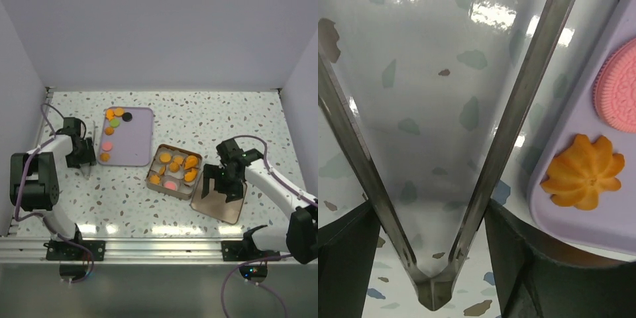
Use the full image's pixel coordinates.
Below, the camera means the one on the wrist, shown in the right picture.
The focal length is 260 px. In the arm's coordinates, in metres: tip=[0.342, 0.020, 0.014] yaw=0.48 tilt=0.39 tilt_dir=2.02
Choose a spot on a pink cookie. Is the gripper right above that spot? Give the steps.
Pink cookie: pixel (627, 83)
Going straight down, the gripper lands at: (432, 200)
Error right in the image ≈ 0.087 m
Error up in the image ≈ 0.070 m
Image right, in the arm's axes = (cos(yaw), sin(yaw)) = (cos(0.48), sin(0.48)) = (0.887, 0.462)
Image up, in the arm's axes = (-sin(yaw), cos(yaw)) = (-0.462, 0.887)
Move = error right × image right + error up × image up = 0.087 × (0.887, 0.462) + 0.070 × (-0.462, 0.887) = (0.045, 0.102) m
New position = tip + move = (0.342, 0.020) + (0.045, 0.102) = (0.387, 0.122) m
Length of the move = √(0.045² + 0.102²) = 0.111 m
Lined up (within 0.02 m)? 0.111 ≥ 0.02, so no
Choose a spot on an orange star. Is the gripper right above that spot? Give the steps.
Orange star: pixel (584, 172)
Going straight down, the gripper lands at: (432, 200)
Error right in the image ≈ 0.078 m
Error up in the image ≈ 0.026 m
Image right, in the arm's axes = (cos(yaw), sin(yaw)) = (cos(0.48), sin(0.48)) = (0.887, 0.462)
Image up, in the arm's axes = (-sin(yaw), cos(yaw)) = (-0.462, 0.887)
Move = error right × image right + error up × image up = 0.078 × (0.887, 0.462) + 0.026 × (-0.462, 0.887) = (0.057, 0.059) m
New position = tip + move = (0.342, 0.020) + (0.057, 0.059) = (0.399, 0.079) m
Length of the move = √(0.057² + 0.059²) = 0.082 m
Lined up (within 0.02 m)? 0.082 ≥ 0.02, so no
